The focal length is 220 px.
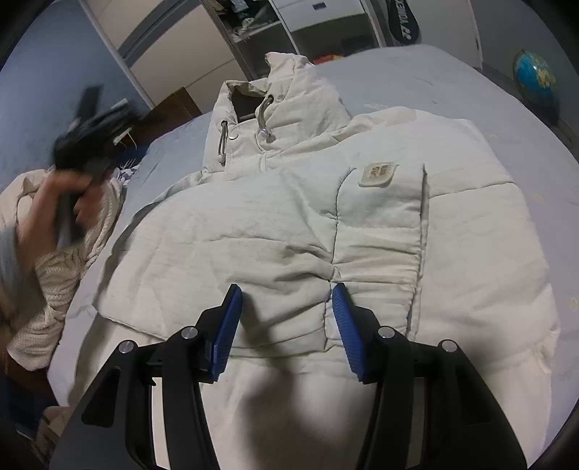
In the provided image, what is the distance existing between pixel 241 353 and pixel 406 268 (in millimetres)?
115

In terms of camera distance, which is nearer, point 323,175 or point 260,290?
point 260,290

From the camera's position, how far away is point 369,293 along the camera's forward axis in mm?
115

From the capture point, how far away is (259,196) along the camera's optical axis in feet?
0.527

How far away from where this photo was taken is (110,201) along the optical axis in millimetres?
624

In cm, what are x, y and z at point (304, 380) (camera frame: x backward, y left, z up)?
(-10.4, -0.8, -8.0)

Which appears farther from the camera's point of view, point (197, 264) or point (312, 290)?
point (197, 264)

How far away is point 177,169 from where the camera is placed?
53.6 cm

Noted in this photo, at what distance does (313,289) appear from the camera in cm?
12.6

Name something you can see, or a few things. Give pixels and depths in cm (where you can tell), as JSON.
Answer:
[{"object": "light blue bed", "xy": [452, 80]}, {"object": "cream knitted garment", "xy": [62, 282]}, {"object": "cream puffer jacket", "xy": [290, 217], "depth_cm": 14.4}]

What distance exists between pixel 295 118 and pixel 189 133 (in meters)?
0.728

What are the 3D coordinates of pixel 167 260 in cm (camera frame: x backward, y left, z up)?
(-17.0, 10.5, -2.1)

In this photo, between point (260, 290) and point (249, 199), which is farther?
point (249, 199)

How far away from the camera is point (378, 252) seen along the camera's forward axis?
4.73 inches

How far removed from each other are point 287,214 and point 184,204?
10.9 centimetres

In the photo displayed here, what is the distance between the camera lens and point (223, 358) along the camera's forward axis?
7.4 centimetres

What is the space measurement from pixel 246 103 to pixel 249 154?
0.507ft

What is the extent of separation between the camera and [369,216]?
0.423 ft
